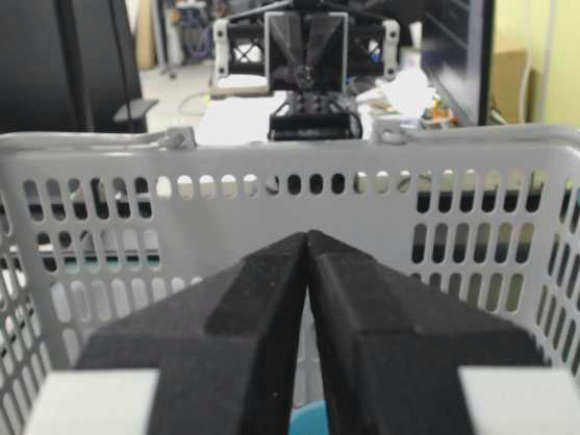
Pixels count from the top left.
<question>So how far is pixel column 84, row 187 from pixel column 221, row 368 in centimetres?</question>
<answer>about 36.5 cm</answer>
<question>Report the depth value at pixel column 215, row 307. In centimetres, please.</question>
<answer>about 9.7 cm</answer>
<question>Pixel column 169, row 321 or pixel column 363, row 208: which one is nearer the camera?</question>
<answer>pixel column 169, row 321</answer>
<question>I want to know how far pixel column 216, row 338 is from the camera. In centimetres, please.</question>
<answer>about 8.5 cm</answer>
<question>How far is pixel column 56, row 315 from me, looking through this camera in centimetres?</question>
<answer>about 43.3 cm</answer>
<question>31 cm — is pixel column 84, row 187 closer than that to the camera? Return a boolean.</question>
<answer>false</answer>
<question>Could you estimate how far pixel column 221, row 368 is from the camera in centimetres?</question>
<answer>about 8.0 cm</answer>
